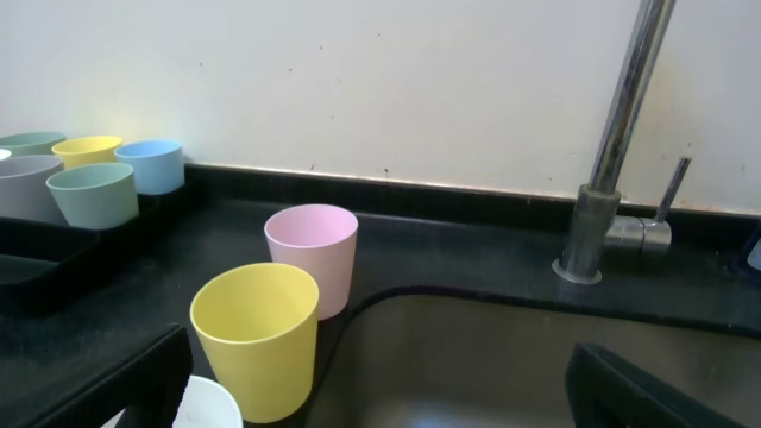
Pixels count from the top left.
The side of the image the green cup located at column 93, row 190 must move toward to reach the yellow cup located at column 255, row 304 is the right.
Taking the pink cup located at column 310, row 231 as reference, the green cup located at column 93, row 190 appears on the left side in the photo.
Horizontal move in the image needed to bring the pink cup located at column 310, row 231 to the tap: right.
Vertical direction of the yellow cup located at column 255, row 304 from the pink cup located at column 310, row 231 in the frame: down
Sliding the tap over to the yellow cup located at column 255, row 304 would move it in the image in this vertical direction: down.
